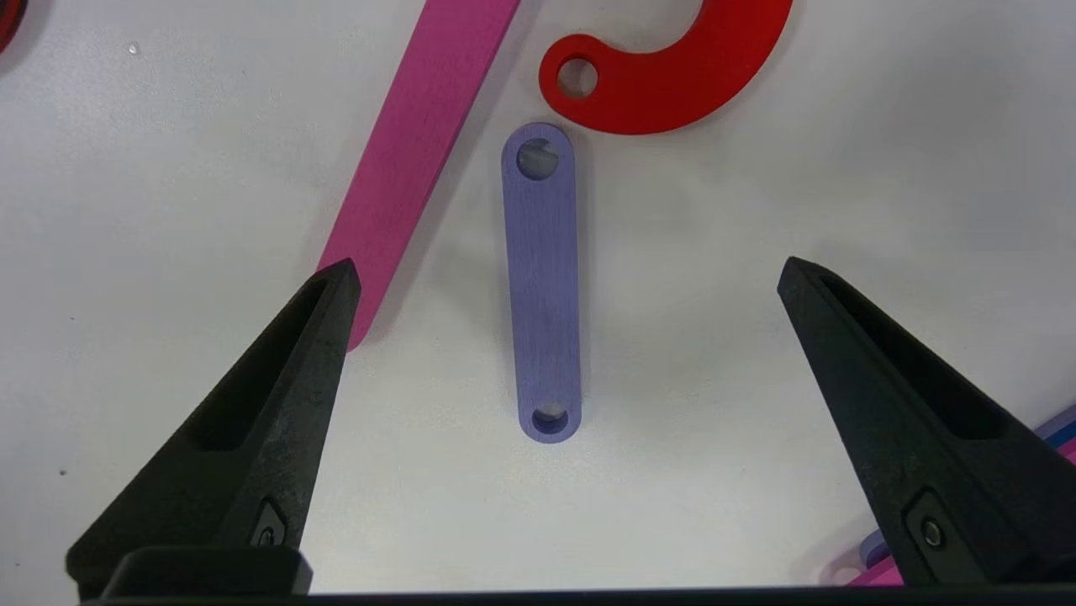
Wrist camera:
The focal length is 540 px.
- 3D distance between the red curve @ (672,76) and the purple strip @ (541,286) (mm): 60
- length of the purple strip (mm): 88
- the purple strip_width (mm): 18
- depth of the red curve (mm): 126
